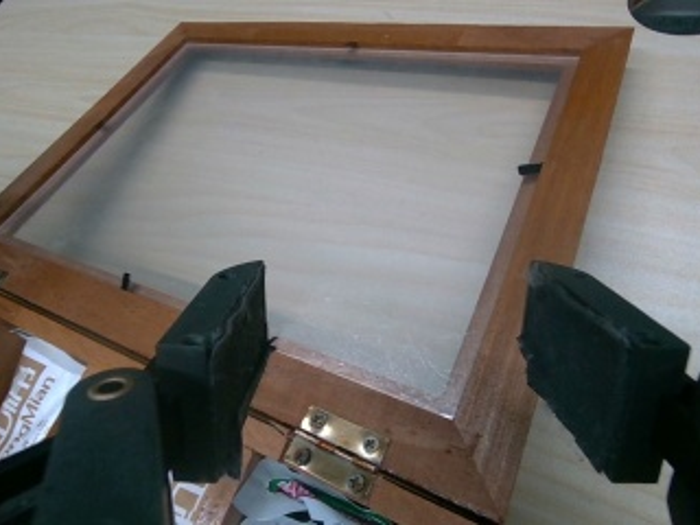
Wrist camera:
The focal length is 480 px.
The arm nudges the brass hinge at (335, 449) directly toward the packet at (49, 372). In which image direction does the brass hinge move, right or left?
left

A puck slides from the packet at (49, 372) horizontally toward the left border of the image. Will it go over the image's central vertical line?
no

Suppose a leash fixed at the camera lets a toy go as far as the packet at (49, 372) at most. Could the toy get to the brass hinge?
yes

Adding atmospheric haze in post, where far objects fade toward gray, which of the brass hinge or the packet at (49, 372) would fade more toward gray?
the packet

